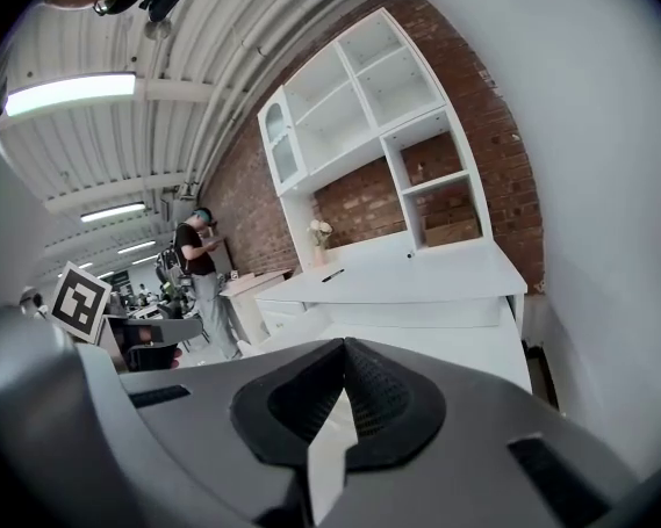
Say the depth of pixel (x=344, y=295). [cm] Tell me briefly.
The z-distance from the camera to pixel (x=344, y=295) is 50.4cm.
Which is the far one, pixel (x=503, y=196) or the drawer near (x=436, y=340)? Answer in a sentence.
Of the pair pixel (x=503, y=196) and the drawer near (x=436, y=340), the one farther out is pixel (x=503, y=196).
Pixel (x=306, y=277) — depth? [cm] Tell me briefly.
Pixel (x=306, y=277) is at a depth of 93.5cm.
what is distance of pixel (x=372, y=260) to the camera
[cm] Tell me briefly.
The distance from the camera to pixel (x=372, y=260) is 82.2cm.
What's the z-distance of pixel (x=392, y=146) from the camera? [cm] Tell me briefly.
Along the camera's viewing axis, pixel (x=392, y=146) is 63.7cm out.
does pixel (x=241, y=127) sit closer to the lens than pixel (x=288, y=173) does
Nope.
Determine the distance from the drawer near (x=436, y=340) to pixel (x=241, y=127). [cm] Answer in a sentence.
In the real scene, the drawer near (x=436, y=340) and pixel (x=241, y=127) are separated by 257.9cm, point to point.
